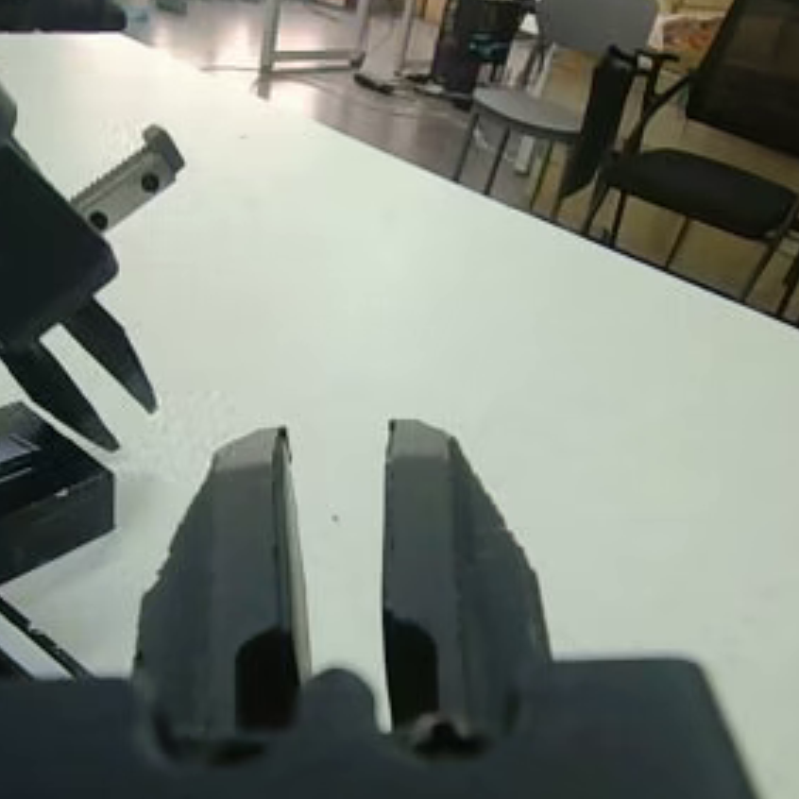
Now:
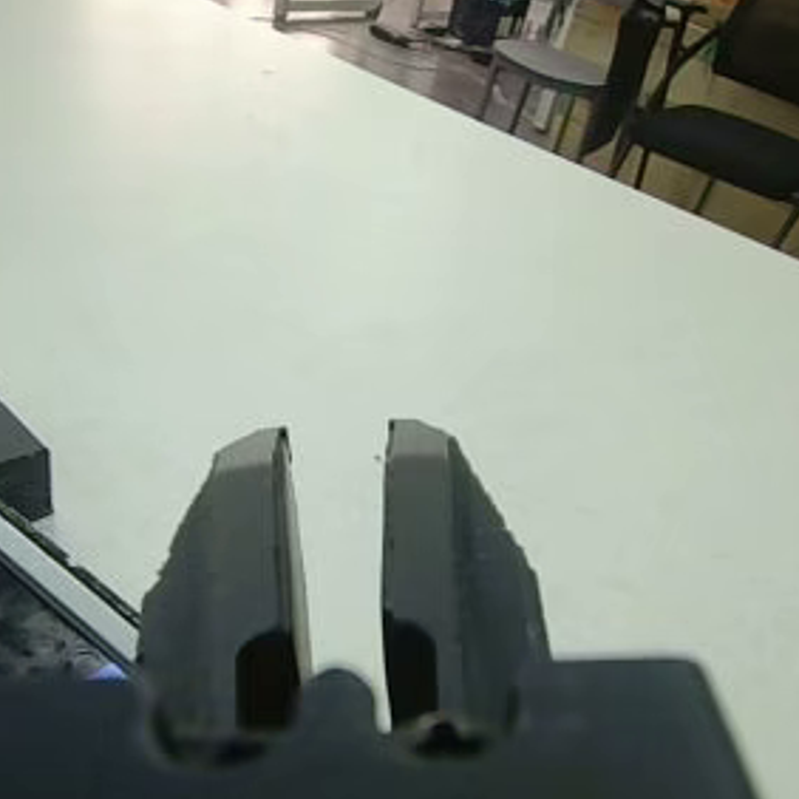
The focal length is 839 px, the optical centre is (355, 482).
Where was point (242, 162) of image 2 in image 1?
[214, 226]
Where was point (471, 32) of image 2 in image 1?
[453, 79]
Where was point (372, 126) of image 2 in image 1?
[342, 187]
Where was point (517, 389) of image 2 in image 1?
[472, 445]
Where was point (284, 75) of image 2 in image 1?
[259, 138]
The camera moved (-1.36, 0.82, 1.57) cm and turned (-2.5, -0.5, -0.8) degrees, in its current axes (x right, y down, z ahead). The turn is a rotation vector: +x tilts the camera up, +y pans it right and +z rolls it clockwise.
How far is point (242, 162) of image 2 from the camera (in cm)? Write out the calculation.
Match in image 1: (214, 226)
Lens distortion: small
Without the rotation = (214, 226) rotated by (2.5, 0.5, 0.8) degrees = (223, 184)
Disparity in y = 184 - 162 = 22 px
Pixels from centre = 184 - 482 = -298 px
Depth = (focal length × move down - pixels from centre × move ahead) / disparity = (839 × 0.82 - (-298) × 1.57) / 22 = (687.98 - (-467.86)) / 22 = 1155.84 / 22 = 52.5 cm
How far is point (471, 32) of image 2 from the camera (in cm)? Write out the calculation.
Match in image 1: (453, 79)
Lens distortion: small
Without the rotation = (453, 79) rotated by (2.5, 0.5, 0.8) degrees = (469, 34)
Disparity in x = 469 - 471 = -2 px, too small to triangulate
Depth by eye ≈ 422.9 cm
